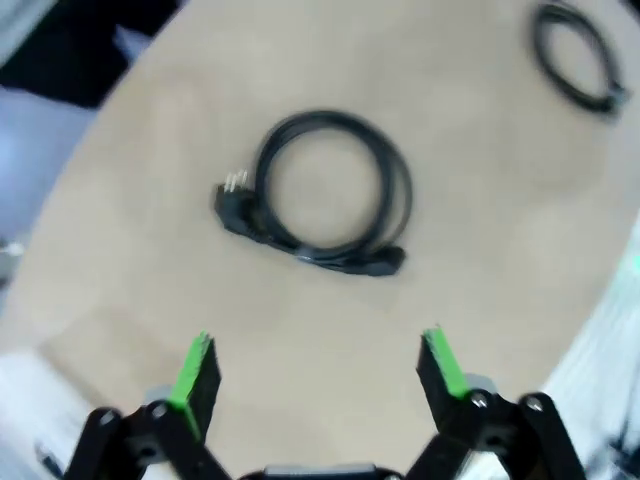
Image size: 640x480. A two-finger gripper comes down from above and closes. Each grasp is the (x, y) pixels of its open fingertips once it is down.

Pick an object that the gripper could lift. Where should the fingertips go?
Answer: [[292, 267], [307, 229]]

